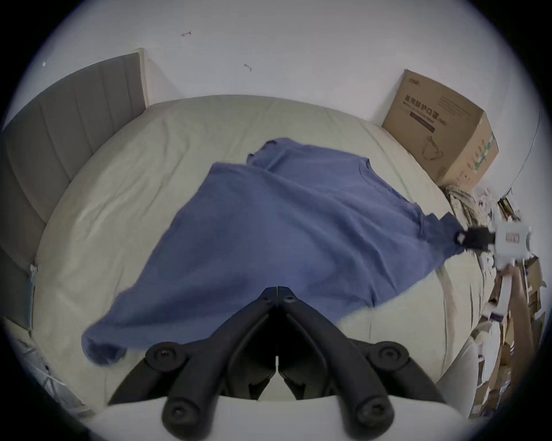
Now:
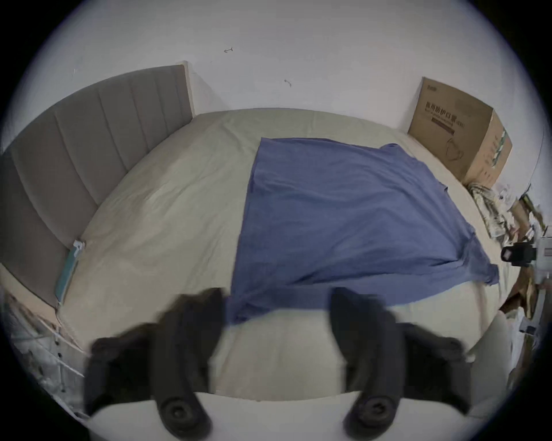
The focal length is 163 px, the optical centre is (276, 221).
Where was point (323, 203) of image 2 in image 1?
[235, 231]
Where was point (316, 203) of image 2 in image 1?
[225, 231]
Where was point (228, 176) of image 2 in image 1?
[141, 191]
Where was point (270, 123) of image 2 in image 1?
[216, 113]
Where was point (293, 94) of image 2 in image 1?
[253, 80]
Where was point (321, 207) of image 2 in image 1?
[231, 236]
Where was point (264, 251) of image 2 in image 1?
[152, 299]
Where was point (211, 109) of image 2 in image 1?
[164, 99]
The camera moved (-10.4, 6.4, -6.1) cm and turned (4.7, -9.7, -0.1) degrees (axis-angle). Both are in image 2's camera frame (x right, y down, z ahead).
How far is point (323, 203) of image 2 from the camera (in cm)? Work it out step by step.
In image 1: (235, 231)
Lens distortion: small
Corrected for the turn = (235, 231) rotated by (-4.7, 9.7, 0.1) degrees = (263, 244)
Shift in x = 263 − 323 = -60 px
Pixels from centre = 263 − 276 = -13 px
Depth = (focal length × move right − pixels from centre × move ahead) ÷ shift = (163 × (-10.4) − (-13) × (-6.1)) ÷ (-60) = (-1695.2 − 79.3) ÷ (-60) = -1774.5 ÷ (-60) = 29.6 cm
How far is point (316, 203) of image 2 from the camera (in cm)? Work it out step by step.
In image 1: (225, 231)
Lens distortion: small
Corrected for the turn = (225, 231) rotated by (-4.7, 9.7, 0.1) degrees = (254, 244)
Shift in x = 254 − 316 = -62 px
Pixels from centre = 254 − 276 = -22 px
Depth = (focal length × move right − pixels from centre × move ahead) ÷ shift = (163 × (-10.4) − (-22) × (-6.1)) ÷ (-62) = (-1695.2 − 134.2) ÷ (-62) = -1829.4 ÷ (-62) = 29.5 cm
